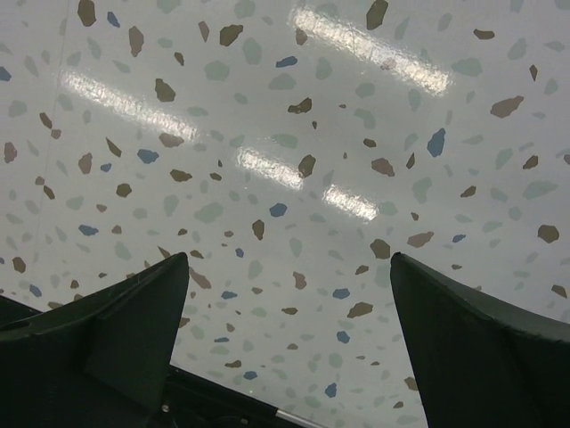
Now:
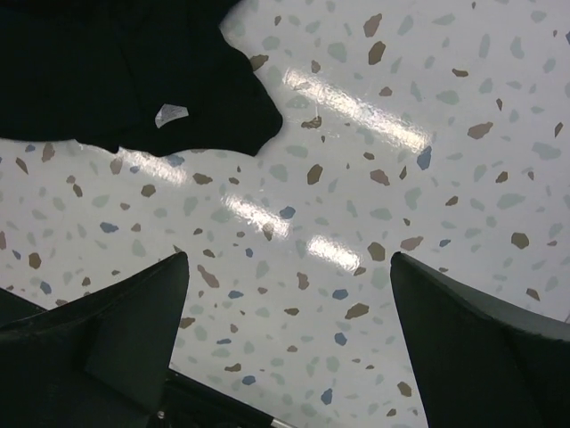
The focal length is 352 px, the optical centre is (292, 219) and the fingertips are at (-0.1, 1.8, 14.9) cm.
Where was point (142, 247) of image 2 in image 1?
[126, 249]
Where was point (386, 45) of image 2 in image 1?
[389, 4]
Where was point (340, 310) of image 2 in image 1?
[342, 309]
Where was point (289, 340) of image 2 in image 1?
[288, 338]
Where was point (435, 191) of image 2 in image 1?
[449, 181]
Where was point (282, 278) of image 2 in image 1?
[277, 278]
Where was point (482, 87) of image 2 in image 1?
[512, 52]
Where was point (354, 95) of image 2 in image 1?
[349, 69]
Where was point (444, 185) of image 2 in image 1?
[460, 174]
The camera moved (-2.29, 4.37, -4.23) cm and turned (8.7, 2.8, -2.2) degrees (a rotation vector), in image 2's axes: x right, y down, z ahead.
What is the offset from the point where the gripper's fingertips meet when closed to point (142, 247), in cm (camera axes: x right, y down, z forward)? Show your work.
In image 1: (126, 249)
Lens distortion: small
Without the rotation = (126, 249) rotated by (-8.7, -2.8, 2.2) degrees = (98, 298)
Disparity in y = 298 - 247 = 51 px
Pixels from centre = 298 - 219 = 79 px
Depth = (focal length * move down - pixels from centre * move ahead) / disparity = (352 * 4.37 - 79 * (-4.23)) / 51 = (1538.24 - (-334.17)) / 51 = 1872.41 / 51 = 36.7 cm
Right of the camera = (x - centre x) * depth / focal length = (142 - 292) * 36.7 / 352 = -15.6 cm
Down from the camera = (y - centre y) * depth / focal length = (247 - 219) * 36.7 / 352 = 2.9 cm
Offset = (right, down, depth) - fingertips = (-15.6, 2.9, 36.7) - (-0.1, 1.8, 14.9) = (-15.5, 1.1, 21.8) cm
Between the fingers? no
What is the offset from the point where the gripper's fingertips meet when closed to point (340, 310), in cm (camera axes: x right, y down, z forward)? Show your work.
In image 1: (342, 309)
Lens distortion: small
Without the rotation = (342, 309) rotated by (-8.7, -2.8, 2.2) degrees = (322, 370)
Disparity in y = 370 - 310 = 60 px
Pixels from centre = 370 - 219 = 151 px
Depth = (focal length * move down - pixels from centre * move ahead) / disparity = (352 * 4.37 - 151 * (-4.23)) / 60 = (1538.24 - (-638.73)) / 60 = 2176.97 / 60 = 36.3 cm
Right of the camera = (x - centre x) * depth / focal length = (340 - 292) * 36.3 / 352 = 4.9 cm
Down from the camera = (y - centre y) * depth / focal length = (310 - 219) * 36.3 / 352 = 9.4 cm
Offset = (right, down, depth) - fingertips = (4.9, 9.4, 36.3) - (-0.1, 1.8, 14.9) = (5.0, 7.6, 21.4) cm
Between the fingers? no
